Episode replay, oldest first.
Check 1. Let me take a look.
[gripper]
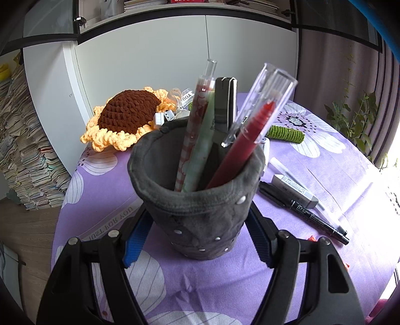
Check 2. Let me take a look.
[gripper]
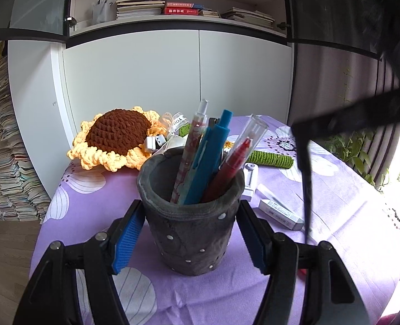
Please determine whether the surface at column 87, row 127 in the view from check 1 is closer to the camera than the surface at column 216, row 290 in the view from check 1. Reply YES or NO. NO
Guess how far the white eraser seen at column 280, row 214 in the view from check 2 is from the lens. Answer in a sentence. The photo places the white eraser seen at column 280, row 214 in the view from check 2 at a depth of 17.9 centimetres.
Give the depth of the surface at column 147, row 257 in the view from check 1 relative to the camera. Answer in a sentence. The surface at column 147, row 257 in the view from check 1 lies at roughly 11.7 centimetres from the camera.
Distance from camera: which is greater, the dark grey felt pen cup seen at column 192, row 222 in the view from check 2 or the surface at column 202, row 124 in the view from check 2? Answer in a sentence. As for the dark grey felt pen cup seen at column 192, row 222 in the view from check 2 and the surface at column 202, row 124 in the view from check 2, the farther away is the surface at column 202, row 124 in the view from check 2.
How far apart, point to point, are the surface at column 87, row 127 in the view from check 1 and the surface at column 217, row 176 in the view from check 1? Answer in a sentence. distance from the surface at column 87, row 127 in the view from check 1 to the surface at column 217, row 176 in the view from check 1 is roughly 29.7 centimetres
